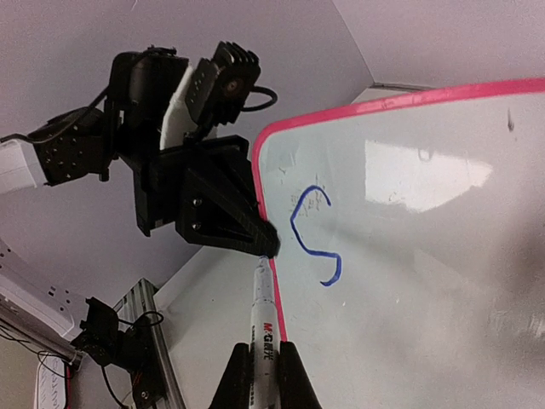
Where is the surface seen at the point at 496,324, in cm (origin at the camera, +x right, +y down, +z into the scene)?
(10.4, 5.3, 9.6)

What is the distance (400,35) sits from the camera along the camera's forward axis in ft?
1.711

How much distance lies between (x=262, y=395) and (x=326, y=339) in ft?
0.376

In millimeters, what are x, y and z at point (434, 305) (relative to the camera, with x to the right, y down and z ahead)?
(81, 48, 120)

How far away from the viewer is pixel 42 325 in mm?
523

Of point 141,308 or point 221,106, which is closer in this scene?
point 221,106

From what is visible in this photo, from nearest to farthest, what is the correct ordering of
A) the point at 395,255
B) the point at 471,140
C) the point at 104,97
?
1. the point at 471,140
2. the point at 395,255
3. the point at 104,97

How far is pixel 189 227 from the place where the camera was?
214 mm

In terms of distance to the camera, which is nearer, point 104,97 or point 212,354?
point 104,97

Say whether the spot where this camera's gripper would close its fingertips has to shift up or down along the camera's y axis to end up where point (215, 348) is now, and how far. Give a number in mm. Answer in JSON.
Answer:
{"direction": "down", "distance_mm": 169}

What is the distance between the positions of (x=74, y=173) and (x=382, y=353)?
0.288 metres

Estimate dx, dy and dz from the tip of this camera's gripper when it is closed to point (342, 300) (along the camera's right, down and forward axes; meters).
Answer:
(0.042, 0.004, 0.066)

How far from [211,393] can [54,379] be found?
56.1 cm

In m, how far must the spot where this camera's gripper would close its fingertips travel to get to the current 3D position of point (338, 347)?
0.096

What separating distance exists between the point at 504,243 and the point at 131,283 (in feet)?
2.217

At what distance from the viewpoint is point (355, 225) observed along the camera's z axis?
14.3 cm

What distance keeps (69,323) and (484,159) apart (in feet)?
1.578

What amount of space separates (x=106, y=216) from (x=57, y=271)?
0.584 feet

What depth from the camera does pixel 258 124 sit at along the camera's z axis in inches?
24.54

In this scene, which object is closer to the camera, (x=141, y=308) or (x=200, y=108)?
(x=200, y=108)

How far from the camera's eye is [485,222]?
0.315 feet

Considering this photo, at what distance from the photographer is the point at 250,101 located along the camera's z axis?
23.21 inches

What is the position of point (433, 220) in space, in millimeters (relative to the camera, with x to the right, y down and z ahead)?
(72, 6, 113)

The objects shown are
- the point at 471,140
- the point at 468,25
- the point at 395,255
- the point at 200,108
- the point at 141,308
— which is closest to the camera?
the point at 471,140

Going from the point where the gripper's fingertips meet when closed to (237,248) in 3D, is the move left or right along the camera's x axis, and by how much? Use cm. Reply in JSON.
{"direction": "left", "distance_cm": 2.2}

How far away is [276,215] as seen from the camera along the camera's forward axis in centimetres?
18.1

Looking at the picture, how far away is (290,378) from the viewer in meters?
0.072
